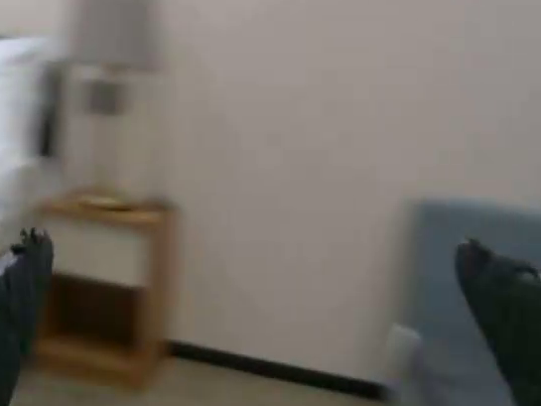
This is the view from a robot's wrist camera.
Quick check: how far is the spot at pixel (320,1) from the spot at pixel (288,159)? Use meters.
0.41m or so.
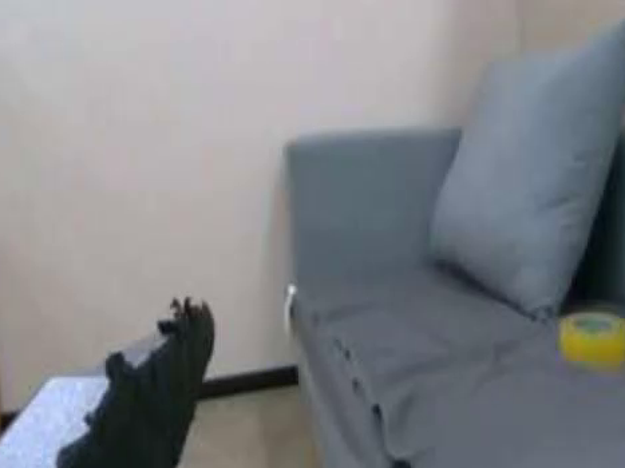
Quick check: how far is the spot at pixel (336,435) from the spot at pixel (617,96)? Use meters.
0.77m or so.
